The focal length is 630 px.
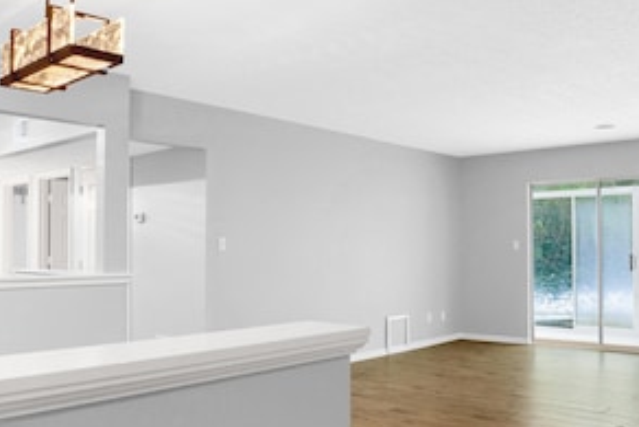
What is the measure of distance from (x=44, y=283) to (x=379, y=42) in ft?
7.83

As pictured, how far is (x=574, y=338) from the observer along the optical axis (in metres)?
7.98

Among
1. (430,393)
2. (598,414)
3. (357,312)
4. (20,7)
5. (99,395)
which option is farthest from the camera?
(357,312)

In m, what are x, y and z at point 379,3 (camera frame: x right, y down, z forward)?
(0.32, -1.08, 3.30)

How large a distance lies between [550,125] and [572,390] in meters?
2.66

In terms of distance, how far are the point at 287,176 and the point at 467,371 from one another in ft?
8.58

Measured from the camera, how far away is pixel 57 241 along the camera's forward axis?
685 centimetres

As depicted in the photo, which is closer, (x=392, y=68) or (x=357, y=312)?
(x=392, y=68)

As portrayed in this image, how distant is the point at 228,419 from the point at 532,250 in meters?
7.44

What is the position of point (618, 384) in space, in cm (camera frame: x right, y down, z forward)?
(261, 149, 535)

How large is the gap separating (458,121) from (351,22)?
9.49ft

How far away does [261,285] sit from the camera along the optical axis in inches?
236

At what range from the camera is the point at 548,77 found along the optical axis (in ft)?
15.1

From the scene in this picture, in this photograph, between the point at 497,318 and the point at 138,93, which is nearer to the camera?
the point at 138,93

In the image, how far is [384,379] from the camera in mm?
5791

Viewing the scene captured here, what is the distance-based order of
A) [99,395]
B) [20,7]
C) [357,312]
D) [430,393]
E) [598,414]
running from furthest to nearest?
[357,312] > [430,393] > [598,414] > [20,7] > [99,395]

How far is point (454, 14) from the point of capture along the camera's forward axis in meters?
3.43

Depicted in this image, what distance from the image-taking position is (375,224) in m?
7.26

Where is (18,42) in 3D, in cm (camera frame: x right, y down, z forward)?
(-125, -71, 273)

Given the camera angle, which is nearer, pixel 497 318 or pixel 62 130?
pixel 62 130

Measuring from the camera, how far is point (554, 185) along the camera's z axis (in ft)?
25.9

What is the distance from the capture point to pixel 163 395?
1.10 m

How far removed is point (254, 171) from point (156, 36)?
228 centimetres
